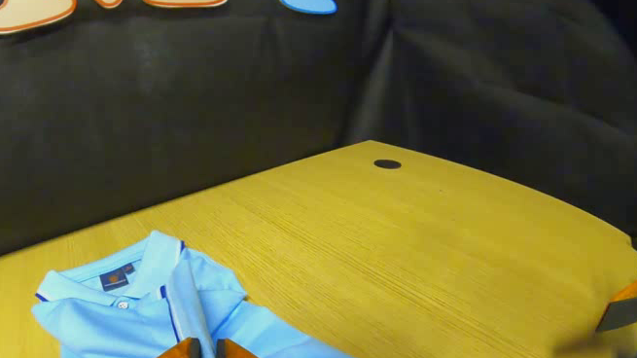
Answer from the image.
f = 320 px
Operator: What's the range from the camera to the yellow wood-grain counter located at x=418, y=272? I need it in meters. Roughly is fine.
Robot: 0.29 meters
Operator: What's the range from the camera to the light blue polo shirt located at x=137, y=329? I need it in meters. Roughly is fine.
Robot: 0.18 meters
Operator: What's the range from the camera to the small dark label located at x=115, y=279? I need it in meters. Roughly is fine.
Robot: 0.25 meters
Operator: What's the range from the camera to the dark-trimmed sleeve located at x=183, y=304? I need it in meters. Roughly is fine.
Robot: 0.14 meters
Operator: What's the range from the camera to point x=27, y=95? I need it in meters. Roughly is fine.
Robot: 0.23 meters
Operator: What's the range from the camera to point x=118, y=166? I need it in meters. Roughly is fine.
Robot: 0.35 meters
